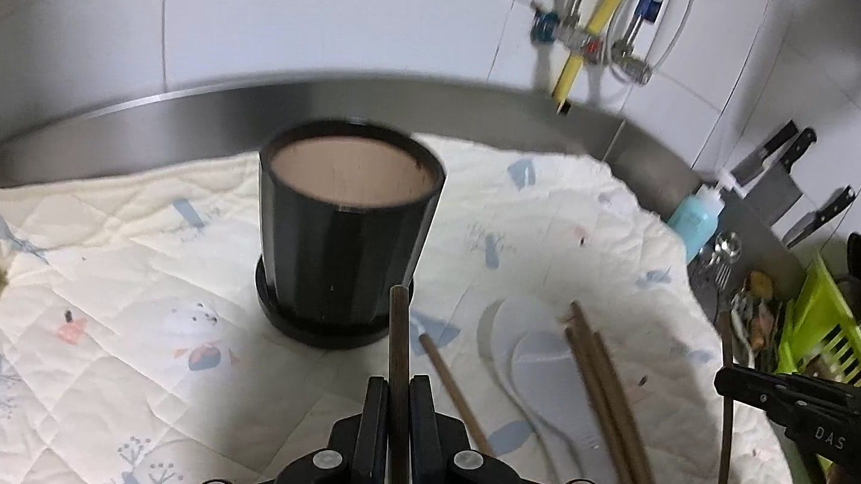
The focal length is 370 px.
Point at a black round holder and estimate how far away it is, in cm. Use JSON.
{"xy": [335, 220], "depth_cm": 16.5}
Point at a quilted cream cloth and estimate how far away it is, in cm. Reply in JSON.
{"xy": [124, 370], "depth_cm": 18.4}
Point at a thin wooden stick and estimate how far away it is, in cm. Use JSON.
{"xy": [425, 340], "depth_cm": 25.5}
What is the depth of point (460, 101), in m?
0.344
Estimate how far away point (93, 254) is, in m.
0.228
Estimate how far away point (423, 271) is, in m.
0.301
